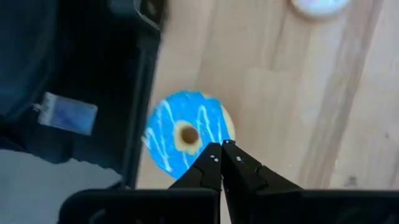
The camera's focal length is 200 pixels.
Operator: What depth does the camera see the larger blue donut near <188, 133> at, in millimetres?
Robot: 188 mm
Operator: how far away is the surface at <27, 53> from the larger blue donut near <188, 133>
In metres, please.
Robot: 0.390 m
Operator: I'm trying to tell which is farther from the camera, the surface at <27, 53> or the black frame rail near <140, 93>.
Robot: the surface at <27, 53>
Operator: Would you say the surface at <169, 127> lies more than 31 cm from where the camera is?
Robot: no
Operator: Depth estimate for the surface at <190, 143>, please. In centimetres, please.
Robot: 18.6 cm
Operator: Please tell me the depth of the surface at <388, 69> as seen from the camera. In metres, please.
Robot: 0.163 m
